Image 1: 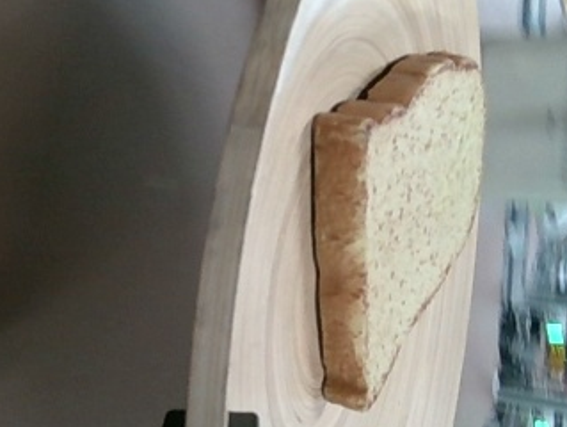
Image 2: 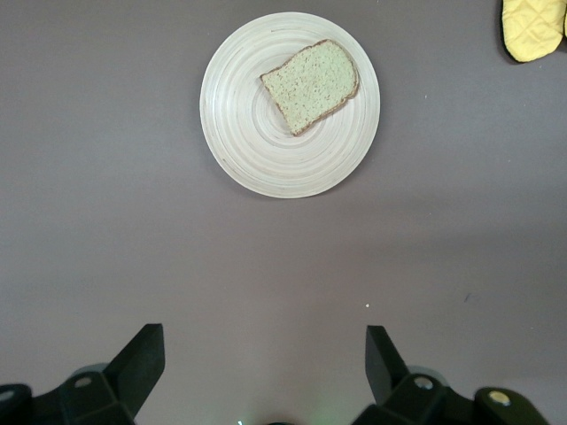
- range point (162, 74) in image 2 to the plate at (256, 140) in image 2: 20.8 cm.
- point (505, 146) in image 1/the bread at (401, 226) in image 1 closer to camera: The bread at (401, 226) in image 1.
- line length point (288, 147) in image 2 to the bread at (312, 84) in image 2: 11.2 cm.
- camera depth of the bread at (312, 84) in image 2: 57.1 cm.
